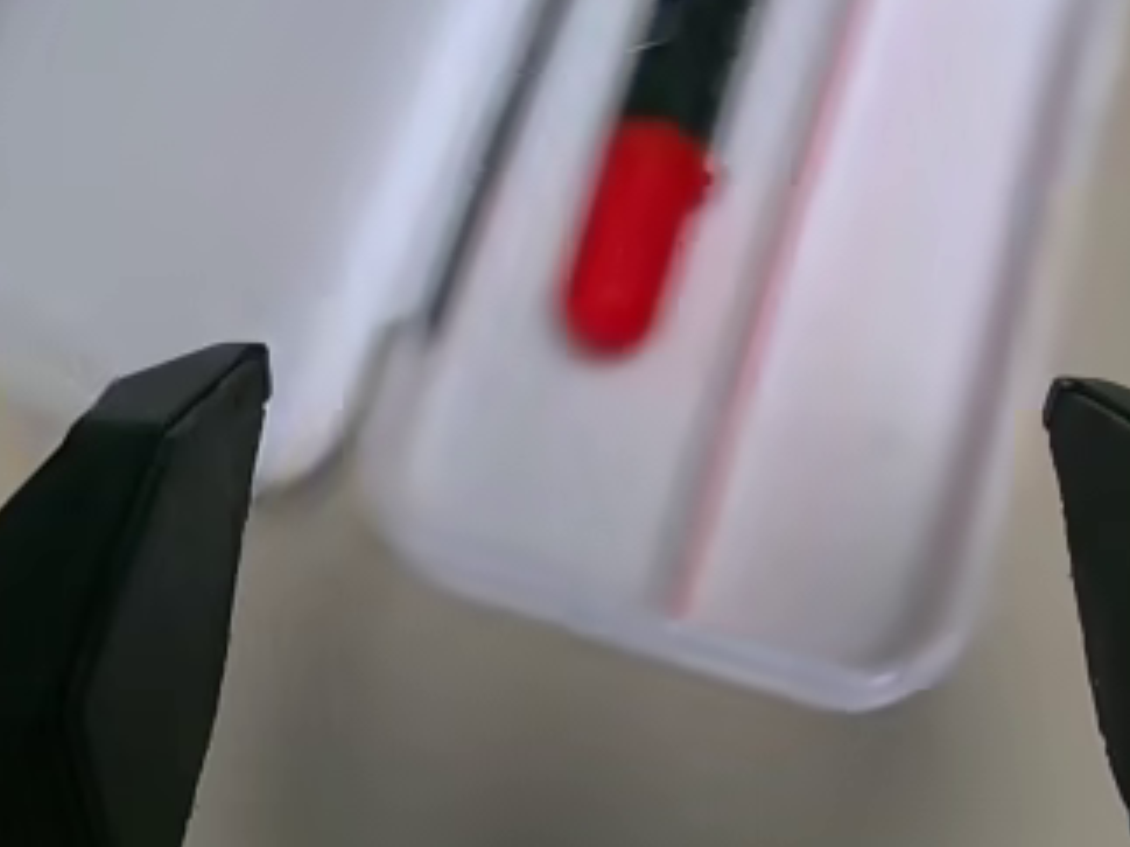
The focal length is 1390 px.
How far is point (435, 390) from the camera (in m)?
0.203
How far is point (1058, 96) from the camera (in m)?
0.211
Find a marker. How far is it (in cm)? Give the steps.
Position in the image: (655, 169)
Edge pixels: (656, 0), (743, 26)
Apparent span = √((743 - 656)² + (26 - 0)²) = 91 px
Real span ≈ 1.4 cm
Depth = focal length · real span / apparent span = 1390 · 1.4 / 91 = 21.4 cm
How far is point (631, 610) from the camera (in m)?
0.188
